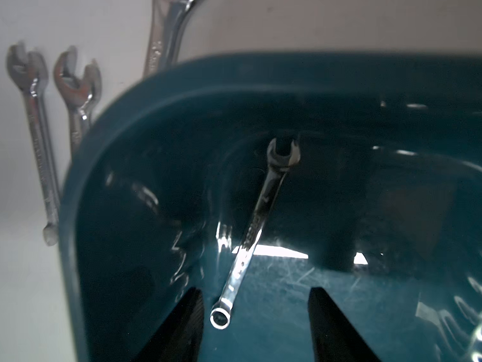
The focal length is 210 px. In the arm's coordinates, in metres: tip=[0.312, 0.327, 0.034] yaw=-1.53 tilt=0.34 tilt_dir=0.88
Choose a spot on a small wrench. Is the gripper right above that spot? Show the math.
Small wrench: pixel (279, 163)
Going straight down, the gripper lands at: (266, 263)
Offset right in the image ≈ 0.005 m
Offset up in the image ≈ 0.054 m
Image right, in the arm's axes = (cos(yaw), sin(yaw)) = (cos(-1.53), sin(-1.53)) = (0.041, -0.999)
Image up, in the arm's axes = (-sin(yaw), cos(yaw)) = (0.999, 0.041)
Move = offset right × image right + offset up × image up = 0.005 × (0.041, -0.999) + 0.054 × (0.999, 0.041) = (0.054, -0.003) m
New position = tip + move = (0.312, 0.327) + (0.054, -0.003) = (0.366, 0.324) m
Distance to move = √(0.054² + (-0.003)²) = 0.054 m
Lined up (within 0.02 m)? 0.054 ≥ 0.02, so no
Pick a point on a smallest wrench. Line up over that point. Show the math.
Smallest wrench: pixel (79, 91)
Going straight down, the gripper lands at: (266, 263)
Offset right in the image ≈ -0.111 m
Offset up in the image ≈ 0.086 m
Image right, in the arm's axes = (cos(yaw), sin(yaw)) = (cos(-1.53), sin(-1.53)) = (0.041, -0.999)
Image up, in the arm's axes = (-sin(yaw), cos(yaw)) = (0.999, 0.041)
Move = offset right × image right + offset up × image up = -0.111 × (0.041, -0.999) + 0.086 × (0.999, 0.041) = (0.081, 0.114) m
New position = tip + move = (0.312, 0.327) + (0.081, 0.114) = (0.393, 0.441) m
Distance to move = √(0.081² + 0.114²) = 0.140 m
Lined up to begin with (within 0.02 m)? 0.140 ≥ 0.02, so no
